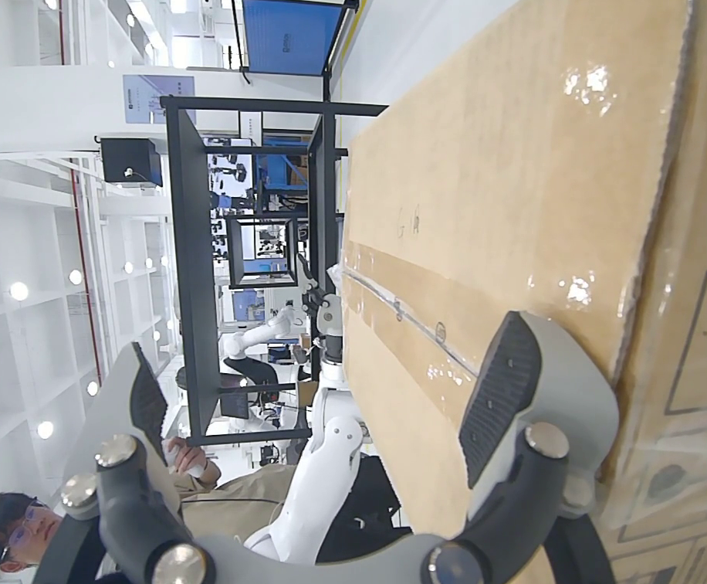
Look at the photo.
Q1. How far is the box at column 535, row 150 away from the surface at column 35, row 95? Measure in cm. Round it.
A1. Just about 414 cm.

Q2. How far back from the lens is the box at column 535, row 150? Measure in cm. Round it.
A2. Its depth is about 11 cm.

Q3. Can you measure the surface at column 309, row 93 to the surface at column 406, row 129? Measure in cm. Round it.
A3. 406 cm or so.

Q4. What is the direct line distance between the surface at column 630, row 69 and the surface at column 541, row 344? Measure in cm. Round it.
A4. approx 6 cm

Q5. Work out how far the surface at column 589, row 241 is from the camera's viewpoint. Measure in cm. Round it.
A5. Maybe 9 cm.

